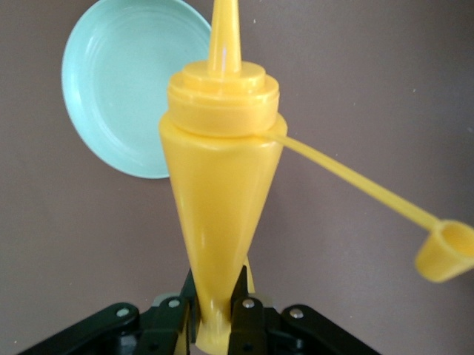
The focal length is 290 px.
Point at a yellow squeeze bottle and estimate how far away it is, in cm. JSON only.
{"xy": [223, 97], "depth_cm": 8.8}
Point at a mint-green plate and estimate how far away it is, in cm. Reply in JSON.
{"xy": [127, 44], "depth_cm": 32.6}
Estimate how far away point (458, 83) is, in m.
0.292
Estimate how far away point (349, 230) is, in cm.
34.9
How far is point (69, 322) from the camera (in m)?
0.460
